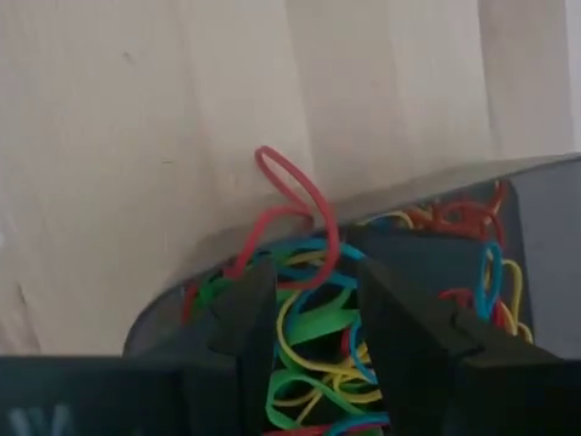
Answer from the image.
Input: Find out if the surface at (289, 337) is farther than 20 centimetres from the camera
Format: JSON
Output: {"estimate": false}
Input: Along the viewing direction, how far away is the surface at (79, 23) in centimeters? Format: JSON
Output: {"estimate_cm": 15.5}
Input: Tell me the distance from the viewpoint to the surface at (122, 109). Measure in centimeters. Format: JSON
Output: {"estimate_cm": 16.4}
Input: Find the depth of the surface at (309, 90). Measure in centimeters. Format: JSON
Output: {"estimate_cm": 17.9}
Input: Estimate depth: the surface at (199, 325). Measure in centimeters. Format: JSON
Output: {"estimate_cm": 6.7}
